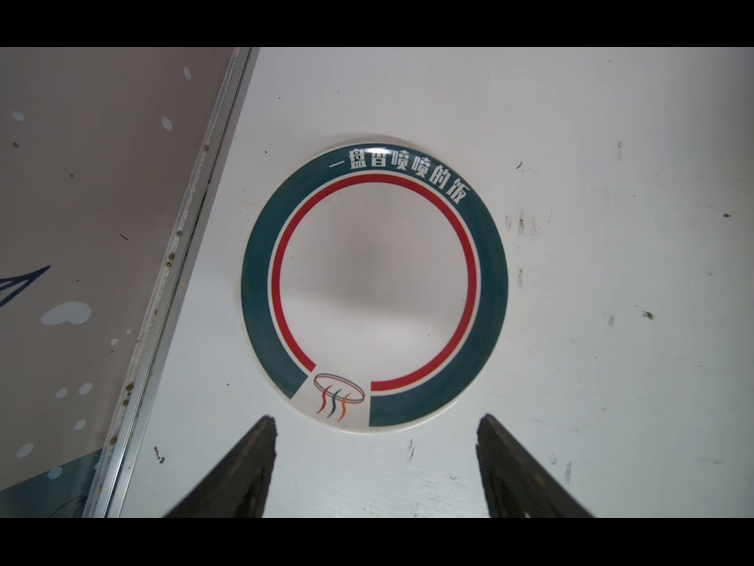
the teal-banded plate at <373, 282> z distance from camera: 19.1 cm
